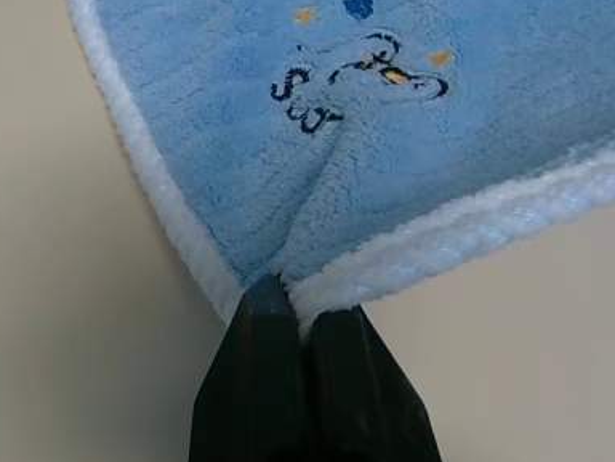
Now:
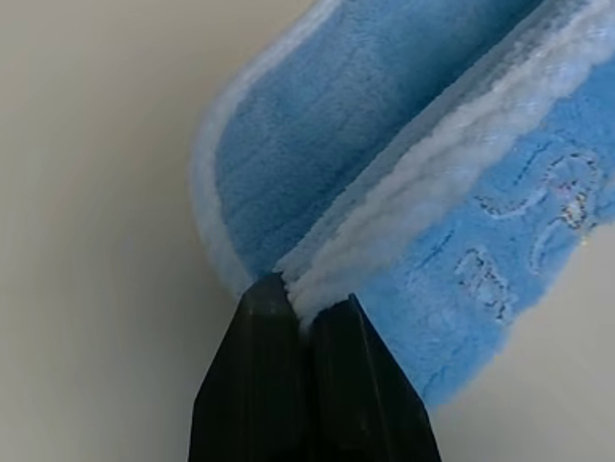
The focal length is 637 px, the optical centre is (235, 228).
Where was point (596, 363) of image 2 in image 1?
[460, 382]
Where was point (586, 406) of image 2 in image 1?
[438, 420]
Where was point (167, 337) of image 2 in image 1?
[59, 215]
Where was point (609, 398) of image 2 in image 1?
[461, 419]
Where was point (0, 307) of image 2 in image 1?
out of view
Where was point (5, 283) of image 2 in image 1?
out of view
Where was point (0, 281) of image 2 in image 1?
out of view
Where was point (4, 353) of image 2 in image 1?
out of view
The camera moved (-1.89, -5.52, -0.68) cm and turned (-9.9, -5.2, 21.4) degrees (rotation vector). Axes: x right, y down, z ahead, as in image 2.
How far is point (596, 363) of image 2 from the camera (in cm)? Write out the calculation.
In image 1: (460, 382)
Lens distortion: small
Corrected for the turn = (460, 382) rotated by (9.9, 5.2, -21.4) degrees = (544, 170)
Shift in y = 170 - 363 = -193 px
Pixels from centre = 170 - 228 = -58 px
Depth = (focal length * move down - pixels from centre * move ahead) / shift = (637 * (-5.52) - (-58) * (-0.68)) / (-193) = (-3516.24 - 39.44) / (-193) = -3555.68 / (-193) = 18.4 cm
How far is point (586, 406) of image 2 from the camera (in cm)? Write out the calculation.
In image 1: (438, 420)
Lens distortion: small
Corrected for the turn = (438, 420) rotated by (9.9, 5.2, -21.4) degrees = (534, 214)
Shift in y = 214 - 406 = -192 px
Pixels from centre = 214 - 228 = -14 px
Depth = (focal length * move down - pixels from centre * move ahead) / shift = (637 * (-5.52) - (-14) * (-0.68)) / (-192) = (-3516.24 - 9.52) / (-192) = -3525.76 / (-192) = 18.4 cm
